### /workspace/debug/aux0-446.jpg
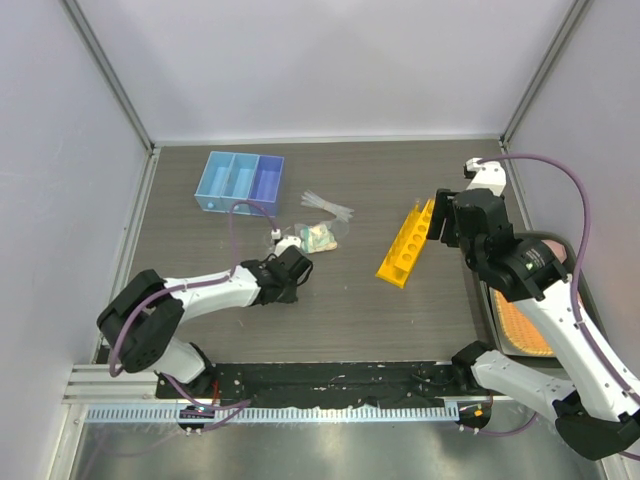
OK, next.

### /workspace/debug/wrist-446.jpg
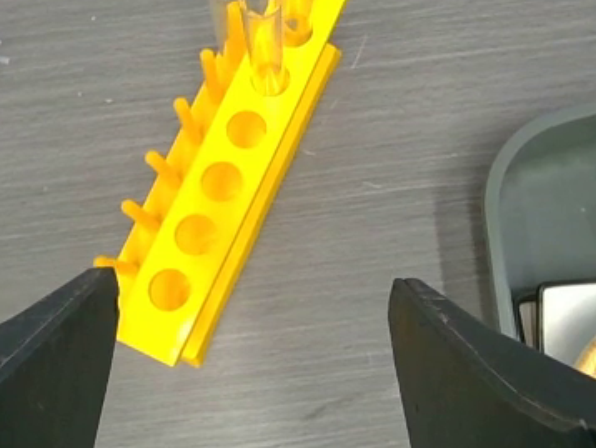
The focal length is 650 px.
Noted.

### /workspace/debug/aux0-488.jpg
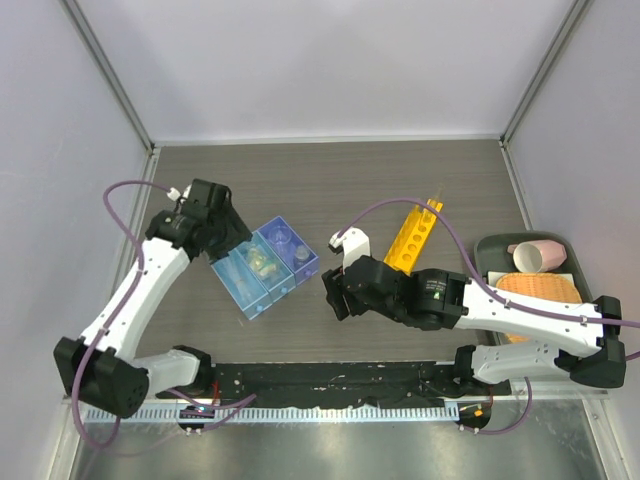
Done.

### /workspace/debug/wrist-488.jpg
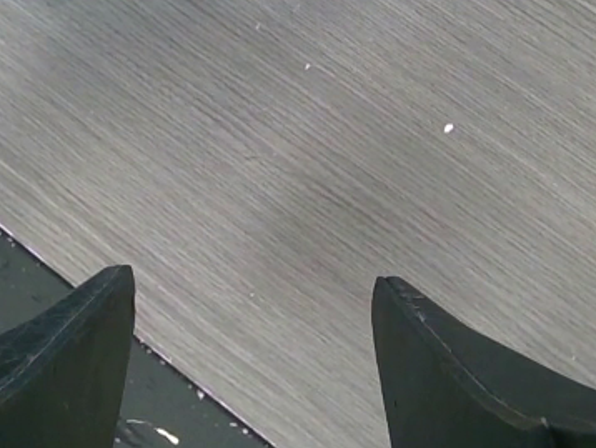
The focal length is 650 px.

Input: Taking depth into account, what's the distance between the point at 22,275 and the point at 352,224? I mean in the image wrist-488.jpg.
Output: ~18.5 centimetres
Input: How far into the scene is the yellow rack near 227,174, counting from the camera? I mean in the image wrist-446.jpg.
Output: Maybe 35.1 centimetres.
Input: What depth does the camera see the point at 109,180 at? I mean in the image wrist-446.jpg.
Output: About 43.9 centimetres from the camera.
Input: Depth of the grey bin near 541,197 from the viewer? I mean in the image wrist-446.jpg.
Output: Maybe 44.0 centimetres.
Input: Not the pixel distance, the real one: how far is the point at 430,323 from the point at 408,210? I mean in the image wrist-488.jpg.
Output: Best guess: 23.7 centimetres.
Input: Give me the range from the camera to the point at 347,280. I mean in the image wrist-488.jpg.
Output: I'd estimate 34.8 centimetres.
